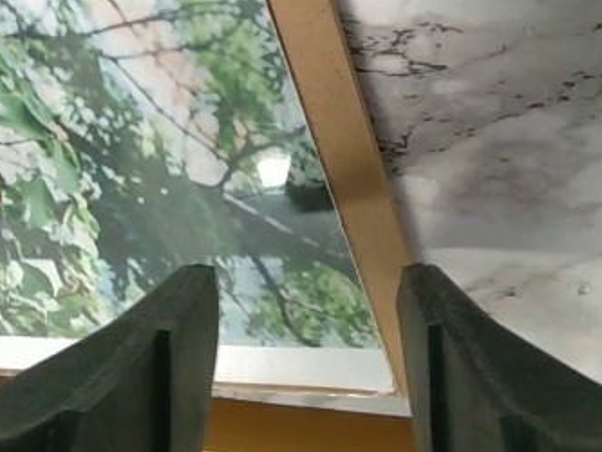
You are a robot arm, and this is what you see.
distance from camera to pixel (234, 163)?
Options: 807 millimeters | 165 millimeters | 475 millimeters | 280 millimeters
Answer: 165 millimeters
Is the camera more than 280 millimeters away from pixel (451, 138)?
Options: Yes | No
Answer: No
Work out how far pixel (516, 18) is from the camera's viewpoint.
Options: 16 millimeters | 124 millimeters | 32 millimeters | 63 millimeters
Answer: 124 millimeters
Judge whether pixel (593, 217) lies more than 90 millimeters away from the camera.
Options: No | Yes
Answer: Yes
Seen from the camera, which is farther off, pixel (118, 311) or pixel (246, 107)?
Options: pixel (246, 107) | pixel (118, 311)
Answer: pixel (118, 311)
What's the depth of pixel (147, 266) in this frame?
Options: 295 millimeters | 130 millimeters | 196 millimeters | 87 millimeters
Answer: 196 millimeters
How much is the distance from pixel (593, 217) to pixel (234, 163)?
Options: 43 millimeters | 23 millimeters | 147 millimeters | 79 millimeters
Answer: 79 millimeters
